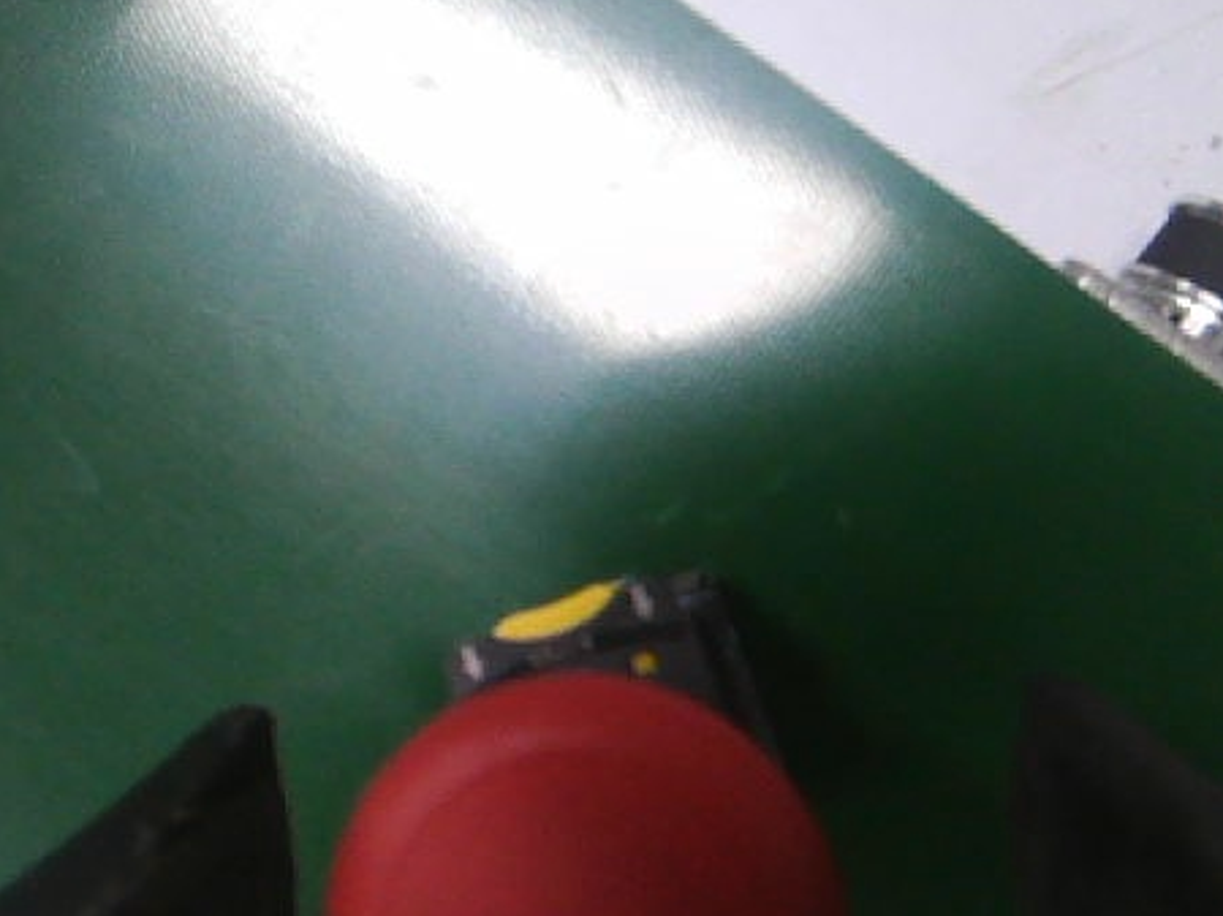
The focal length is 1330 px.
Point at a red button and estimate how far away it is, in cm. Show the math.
Pixel: (591, 914)
Endpoints: (327, 894), (843, 894)
Apparent size = 843 - 327 = 516 px
Real size ~ 4.2 cm
Depth = focal length * real size / apparent size = 1330 * 4.2 / 516 = 10.8 cm
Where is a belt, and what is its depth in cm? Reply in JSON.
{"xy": [188, 303], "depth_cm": 17.0}
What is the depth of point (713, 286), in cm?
16.6
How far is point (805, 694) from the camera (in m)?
0.17
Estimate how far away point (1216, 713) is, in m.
0.16
